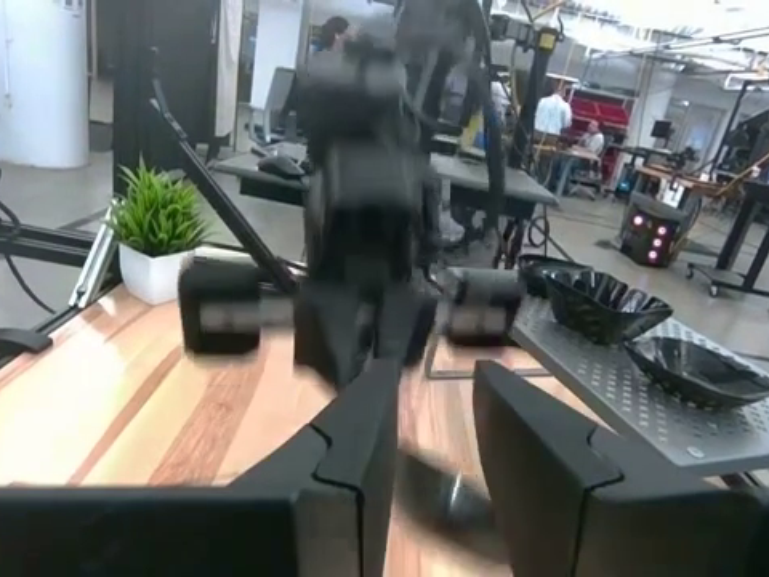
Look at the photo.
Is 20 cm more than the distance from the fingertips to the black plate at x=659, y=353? No
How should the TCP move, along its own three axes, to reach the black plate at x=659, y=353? 20.7 cm to the right, 13.7 cm down, 27.1 cm forward
